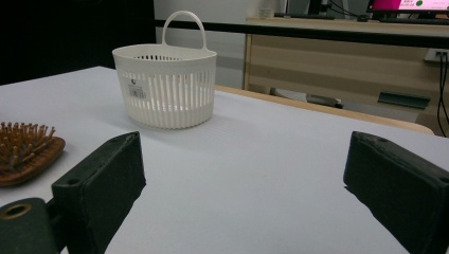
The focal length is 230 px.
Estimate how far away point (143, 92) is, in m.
0.311
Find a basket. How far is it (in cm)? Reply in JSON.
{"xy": [165, 72], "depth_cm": 29.2}
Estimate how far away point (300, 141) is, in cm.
31.7
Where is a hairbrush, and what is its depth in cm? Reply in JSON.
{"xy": [32, 148], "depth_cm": 24.2}
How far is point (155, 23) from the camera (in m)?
1.387
